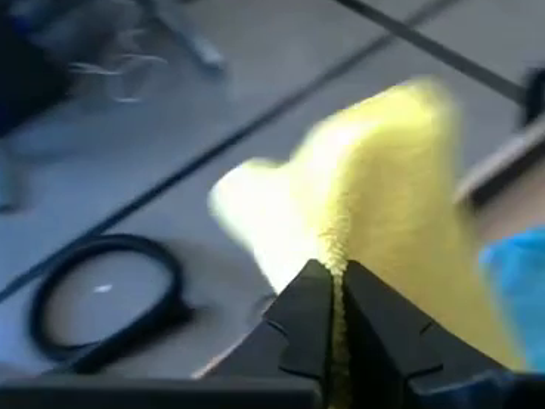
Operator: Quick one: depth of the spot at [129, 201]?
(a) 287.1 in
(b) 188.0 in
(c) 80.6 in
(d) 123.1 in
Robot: (c)
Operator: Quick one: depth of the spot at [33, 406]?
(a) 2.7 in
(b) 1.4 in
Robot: (b)
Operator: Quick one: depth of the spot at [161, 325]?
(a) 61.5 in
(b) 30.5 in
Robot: (a)
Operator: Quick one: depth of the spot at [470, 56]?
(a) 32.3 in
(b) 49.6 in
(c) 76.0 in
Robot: (c)
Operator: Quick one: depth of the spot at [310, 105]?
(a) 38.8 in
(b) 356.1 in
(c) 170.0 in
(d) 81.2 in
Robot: (d)
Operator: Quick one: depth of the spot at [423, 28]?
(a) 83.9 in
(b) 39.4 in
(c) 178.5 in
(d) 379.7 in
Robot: (a)
